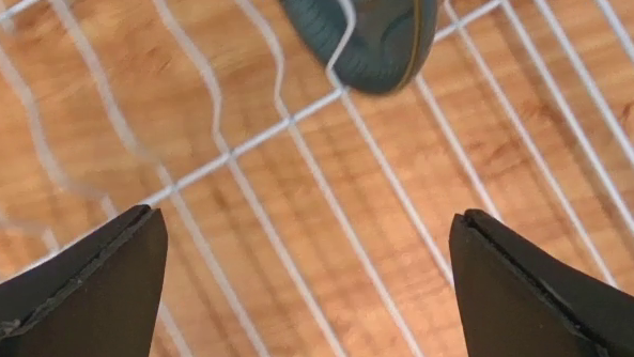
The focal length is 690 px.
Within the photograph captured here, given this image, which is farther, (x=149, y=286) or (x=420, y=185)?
(x=420, y=185)

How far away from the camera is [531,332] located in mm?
95

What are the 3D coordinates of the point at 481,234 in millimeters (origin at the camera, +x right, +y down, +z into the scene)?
(29, 10, 124)

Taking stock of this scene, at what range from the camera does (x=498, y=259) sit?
113 mm

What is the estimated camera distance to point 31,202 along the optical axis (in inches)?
13.20

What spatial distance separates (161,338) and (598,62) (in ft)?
0.811

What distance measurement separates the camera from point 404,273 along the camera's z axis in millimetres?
331

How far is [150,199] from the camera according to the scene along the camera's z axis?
334 mm

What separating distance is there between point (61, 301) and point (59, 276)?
0.43 inches

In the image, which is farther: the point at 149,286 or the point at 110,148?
the point at 110,148

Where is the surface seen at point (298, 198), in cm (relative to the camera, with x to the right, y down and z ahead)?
(-0.9, 0.9, 33.2)

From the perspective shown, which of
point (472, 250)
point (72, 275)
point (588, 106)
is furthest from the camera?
point (588, 106)

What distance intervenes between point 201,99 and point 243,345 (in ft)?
0.393

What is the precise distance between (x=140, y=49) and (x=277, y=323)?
0.487ft

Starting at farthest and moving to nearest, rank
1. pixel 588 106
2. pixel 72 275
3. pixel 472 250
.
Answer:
pixel 588 106 → pixel 472 250 → pixel 72 275

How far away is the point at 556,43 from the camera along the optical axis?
0.329 meters

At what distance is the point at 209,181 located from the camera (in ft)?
1.093

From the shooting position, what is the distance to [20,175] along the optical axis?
33.5cm

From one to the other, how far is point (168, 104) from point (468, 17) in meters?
0.152

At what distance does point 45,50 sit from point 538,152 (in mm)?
245

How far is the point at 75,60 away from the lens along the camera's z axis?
1.100 feet

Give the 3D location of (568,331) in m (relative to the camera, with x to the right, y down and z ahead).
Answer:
(0.029, 0.018, 0.082)

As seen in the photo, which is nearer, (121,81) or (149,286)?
(149,286)
